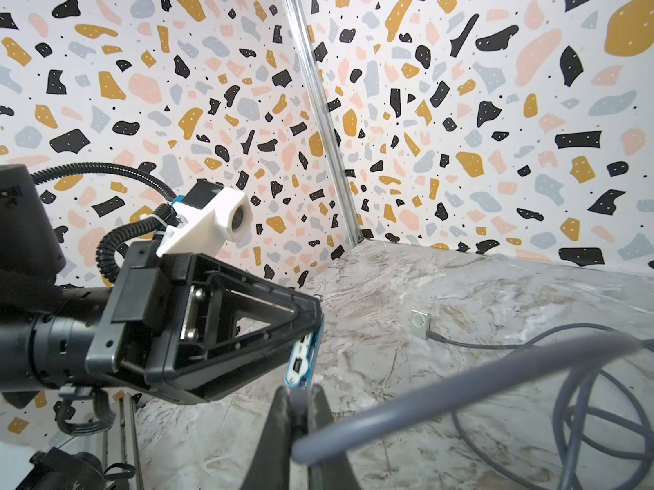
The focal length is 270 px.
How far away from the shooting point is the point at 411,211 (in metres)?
0.756

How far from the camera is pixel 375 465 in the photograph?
327 millimetres

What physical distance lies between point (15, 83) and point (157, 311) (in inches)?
24.15

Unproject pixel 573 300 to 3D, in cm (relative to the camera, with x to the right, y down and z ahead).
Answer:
(37.2, 7.8, 46.3)

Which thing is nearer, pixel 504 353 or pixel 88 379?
pixel 88 379

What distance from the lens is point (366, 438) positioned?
0.057 metres

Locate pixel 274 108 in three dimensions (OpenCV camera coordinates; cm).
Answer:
(-14.5, -34.1, 72.2)

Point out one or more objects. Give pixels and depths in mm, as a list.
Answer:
- tiny silver square [420, 323]: 471 mm

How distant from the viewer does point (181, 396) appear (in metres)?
0.140

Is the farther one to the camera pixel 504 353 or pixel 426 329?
pixel 426 329

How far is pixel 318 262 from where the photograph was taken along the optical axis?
86.4 centimetres

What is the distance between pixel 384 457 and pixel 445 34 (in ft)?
2.119

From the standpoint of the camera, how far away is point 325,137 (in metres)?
0.816

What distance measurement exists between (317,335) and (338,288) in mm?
533

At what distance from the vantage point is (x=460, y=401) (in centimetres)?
5.0

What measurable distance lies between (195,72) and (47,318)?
631mm

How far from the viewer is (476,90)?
539 mm

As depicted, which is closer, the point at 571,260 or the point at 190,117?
the point at 571,260
